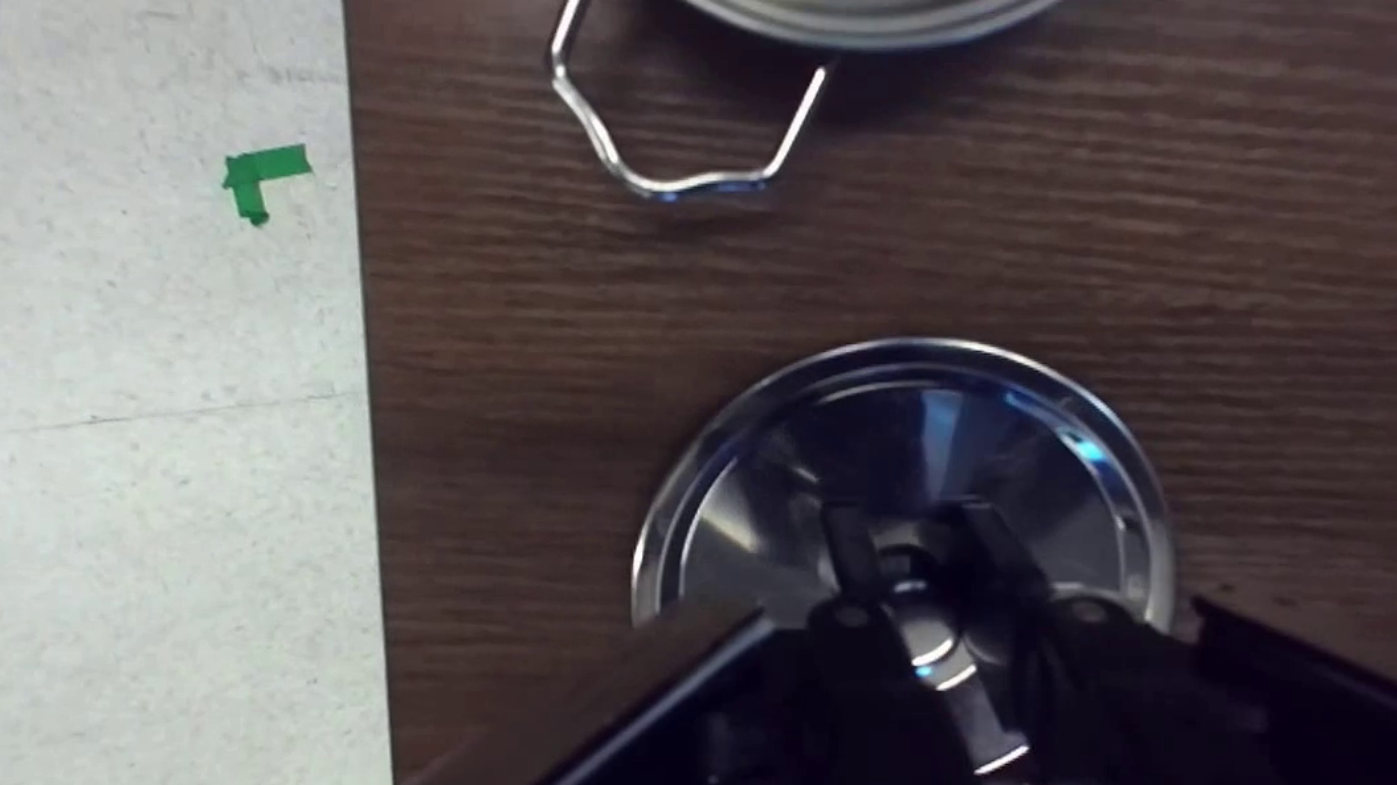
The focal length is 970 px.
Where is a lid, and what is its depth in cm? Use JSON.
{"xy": [899, 426], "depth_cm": 16.6}
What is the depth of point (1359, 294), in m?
0.15
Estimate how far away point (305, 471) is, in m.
0.94
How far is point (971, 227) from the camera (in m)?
0.15
